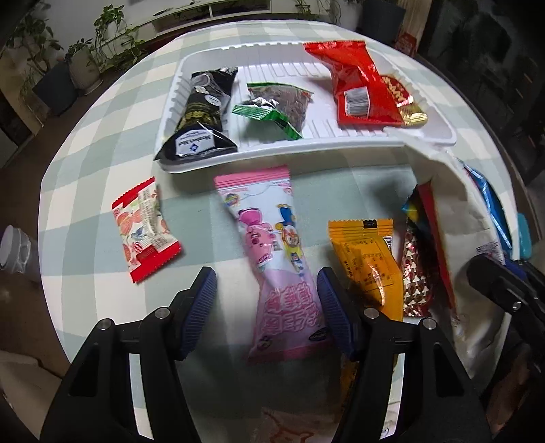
Pick the nearer of the orange packet at column 368, row 262 and the green packet at column 276, row 105. Answer: orange packet
Let me know how far beyond the long pink snack packet at column 273, row 259 point column 182, row 122 sits along the viewing direction. Give it in mm. Number only. Answer: 25
How much further from the camera does point column 423, row 88 appear to be than point column 377, row 305? Give it in mm. Number only. Answer: 131
Give the 3D distance separating the orange packet at column 368, row 262 and the black packet at column 201, row 116. Give it in mm. Number only. Answer: 131
Which is further into the scene, point column 421, row 144 or the red packet at column 358, row 85? Answer: red packet at column 358, row 85
What distance is the red-and-white packet at column 145, row 228 from the camera at? Give it in mm. Number only. Answer: 120
